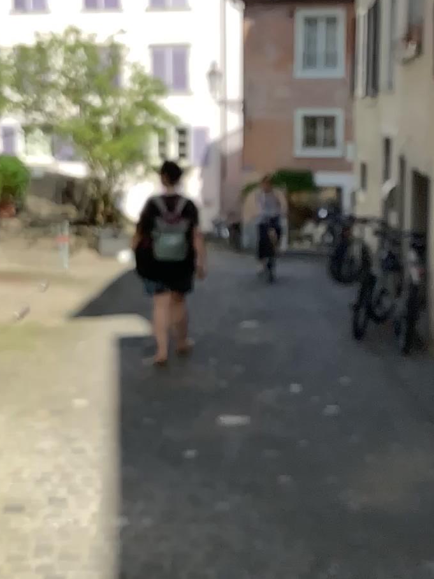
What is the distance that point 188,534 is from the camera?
4.25 metres

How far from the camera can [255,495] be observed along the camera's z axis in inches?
187

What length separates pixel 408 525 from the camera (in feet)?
14.2

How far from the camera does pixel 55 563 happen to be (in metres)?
3.93
